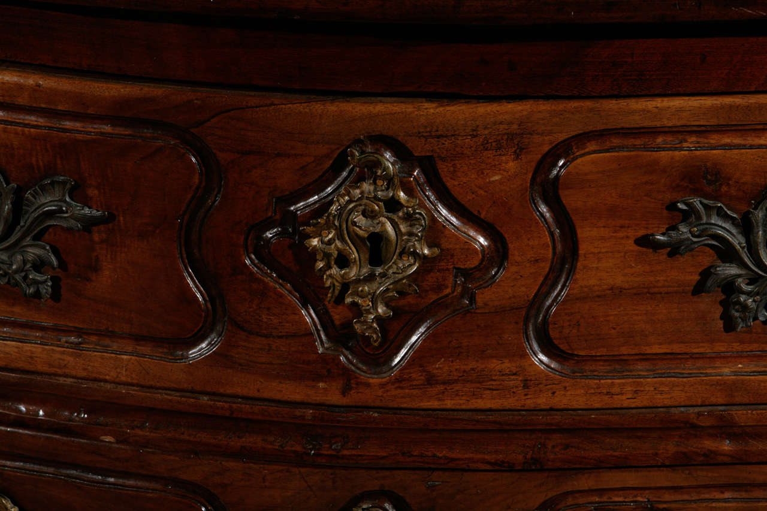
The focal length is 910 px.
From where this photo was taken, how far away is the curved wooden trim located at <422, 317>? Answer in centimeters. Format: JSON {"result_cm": 61.7}
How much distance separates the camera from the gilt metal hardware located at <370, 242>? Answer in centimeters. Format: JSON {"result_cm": 60.8}
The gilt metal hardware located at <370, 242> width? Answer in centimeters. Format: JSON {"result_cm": 8.5}
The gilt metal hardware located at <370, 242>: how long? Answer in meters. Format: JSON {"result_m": 0.122}
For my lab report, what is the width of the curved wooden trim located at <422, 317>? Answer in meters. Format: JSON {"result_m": 0.173}
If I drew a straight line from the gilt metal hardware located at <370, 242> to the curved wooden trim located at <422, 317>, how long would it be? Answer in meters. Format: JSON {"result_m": 0.062}
